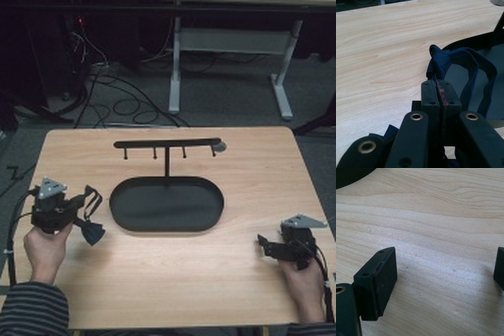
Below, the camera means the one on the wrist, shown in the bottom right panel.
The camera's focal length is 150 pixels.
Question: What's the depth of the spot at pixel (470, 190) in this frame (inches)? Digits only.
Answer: 5.6

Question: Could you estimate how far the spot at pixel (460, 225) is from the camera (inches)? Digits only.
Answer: 4.9

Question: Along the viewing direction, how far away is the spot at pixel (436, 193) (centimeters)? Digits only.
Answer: 14.2

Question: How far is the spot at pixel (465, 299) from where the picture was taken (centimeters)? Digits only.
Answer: 9.7

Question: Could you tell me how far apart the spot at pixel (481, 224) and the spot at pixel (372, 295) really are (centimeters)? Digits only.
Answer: 10.0

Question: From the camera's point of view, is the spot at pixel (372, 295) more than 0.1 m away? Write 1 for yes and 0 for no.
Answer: 0

